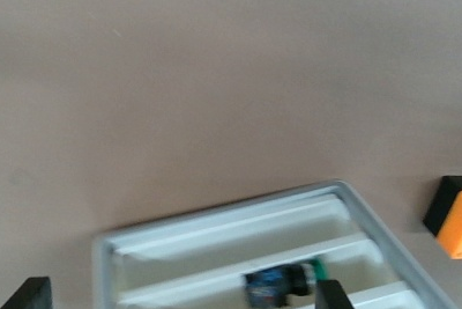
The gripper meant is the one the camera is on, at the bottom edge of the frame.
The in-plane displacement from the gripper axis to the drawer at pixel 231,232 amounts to 1in to the right and 3in down.
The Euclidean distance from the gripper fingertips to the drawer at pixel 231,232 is 13in.
